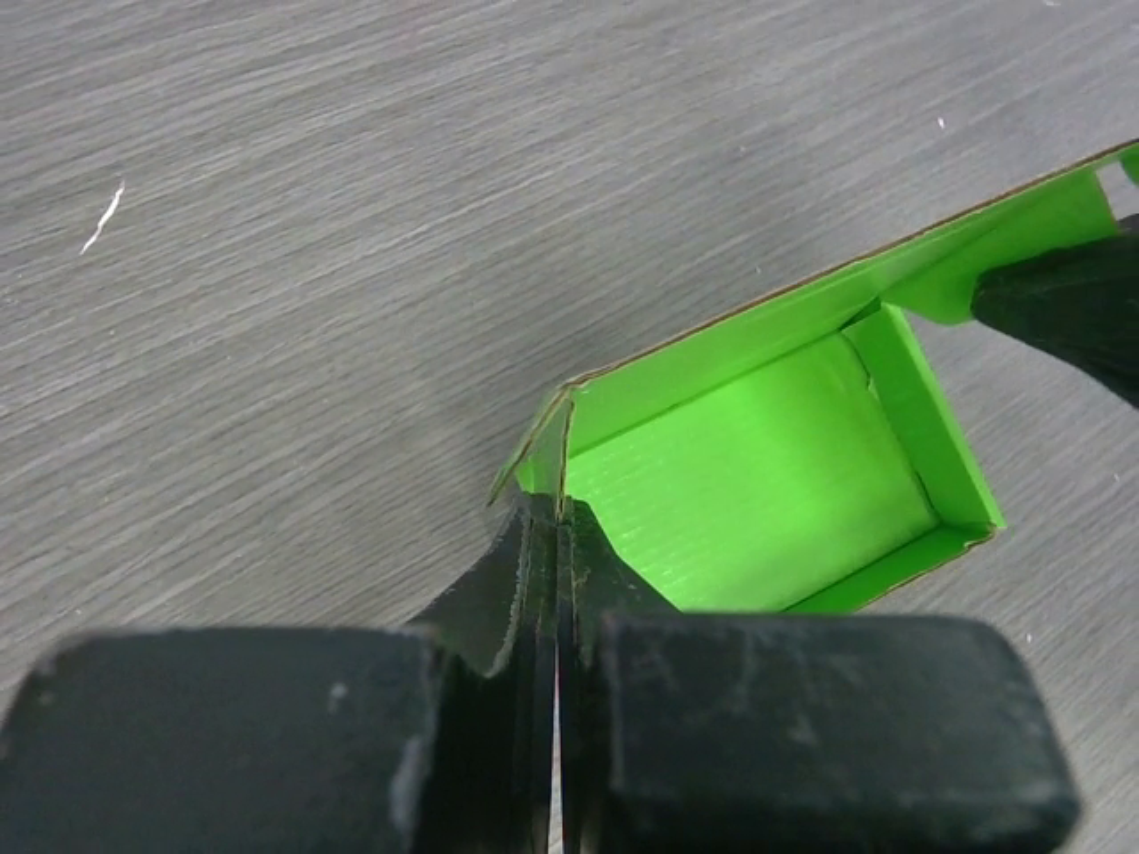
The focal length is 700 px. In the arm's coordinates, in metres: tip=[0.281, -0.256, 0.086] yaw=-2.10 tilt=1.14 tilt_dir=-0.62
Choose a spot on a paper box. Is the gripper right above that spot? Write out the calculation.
Paper box: pixel (750, 472)
Where the gripper would land: (514, 545)
Error right in the image: about 0.076 m
Error up in the image: about 0.024 m
Image right, in the arm's axes = (cos(yaw), sin(yaw)) = (cos(-2.10), sin(-2.10)) = (-0.505, -0.863)
Image up, in the arm's axes = (-sin(yaw), cos(yaw)) = (0.863, -0.505)
Move = error right * image right + error up * image up = 0.076 * (-0.505, -0.863) + 0.024 * (0.863, -0.505) = (-0.018, -0.078) m
Target = tip + move = (0.281, -0.256) + (-0.018, -0.078) = (0.263, -0.334) m
Length of the move = sqrt((-0.018)^2 + (-0.078)^2) = 0.080 m
Lined up (within 0.02 m)? 0.080 >= 0.02, so no
